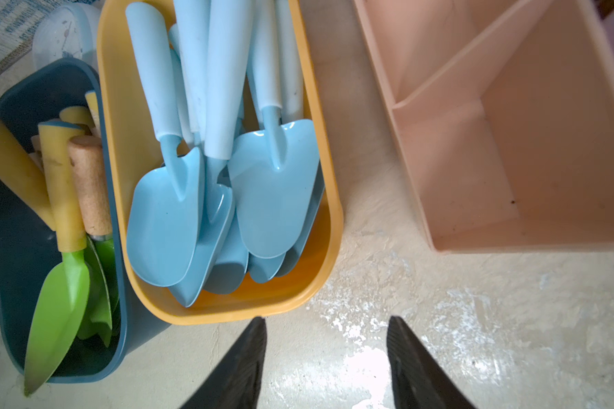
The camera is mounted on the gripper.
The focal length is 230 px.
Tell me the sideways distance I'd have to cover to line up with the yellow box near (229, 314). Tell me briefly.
Close to 0.062 m left.
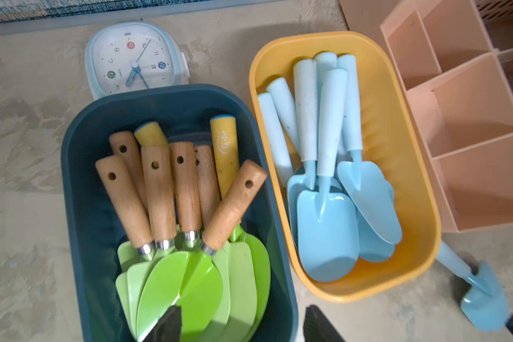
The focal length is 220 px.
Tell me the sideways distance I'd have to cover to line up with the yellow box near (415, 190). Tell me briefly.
Close to 0.182 m right.
